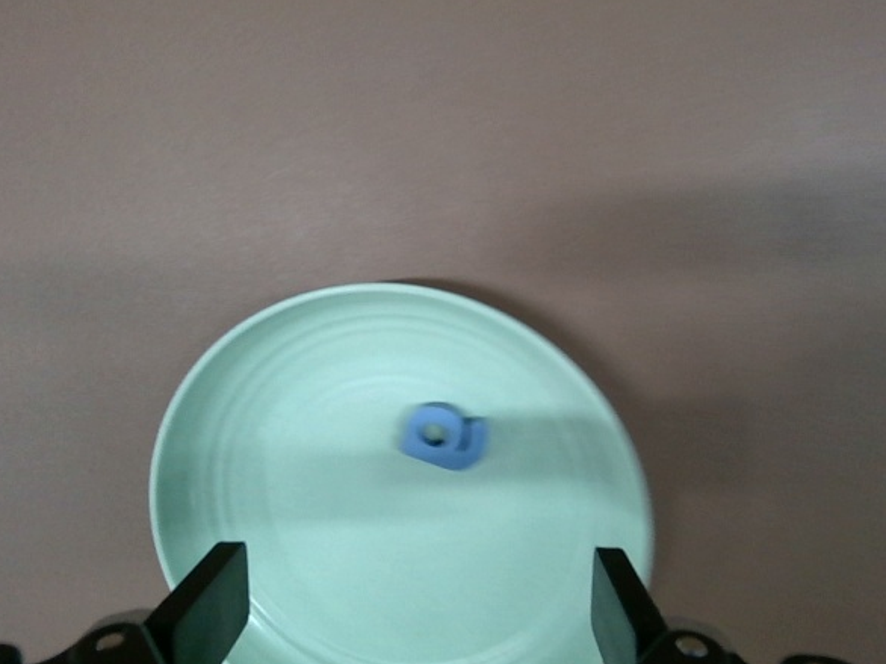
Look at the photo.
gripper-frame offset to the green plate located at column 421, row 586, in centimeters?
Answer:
It's 0.6 cm left, 4.7 cm down and 8.7 cm forward.
